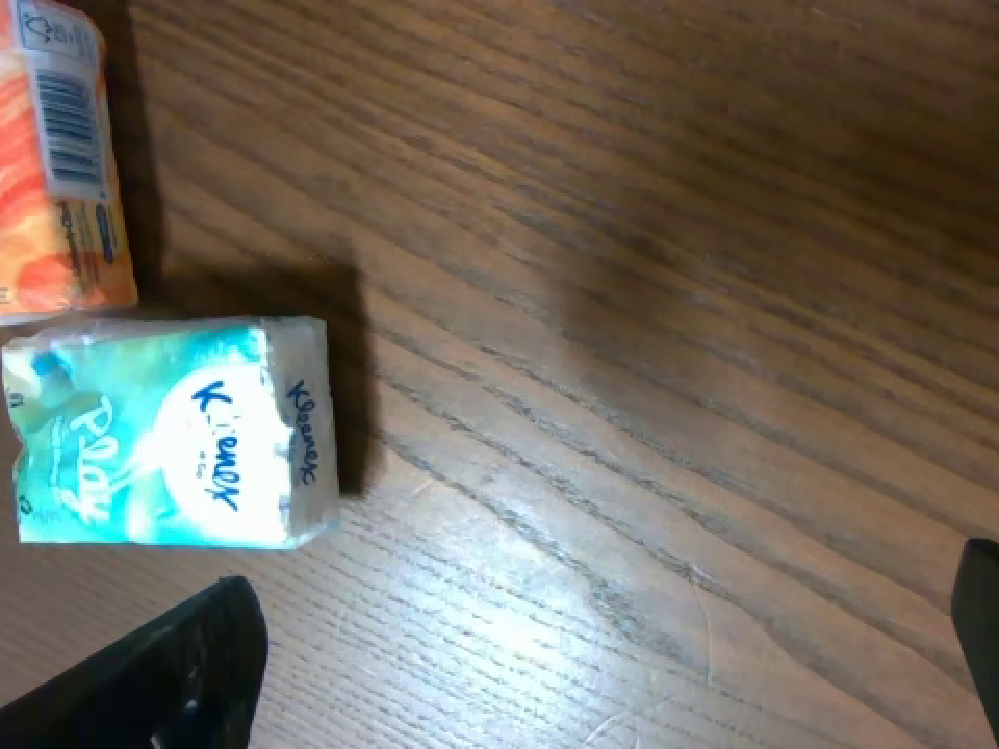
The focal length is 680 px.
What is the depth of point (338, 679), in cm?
18.6
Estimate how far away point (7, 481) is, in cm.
19.8
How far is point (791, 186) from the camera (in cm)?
15.0
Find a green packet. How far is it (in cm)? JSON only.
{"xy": [171, 412], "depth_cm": 14.7}
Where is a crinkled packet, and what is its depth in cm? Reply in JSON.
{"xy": [28, 240], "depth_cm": 15.4}
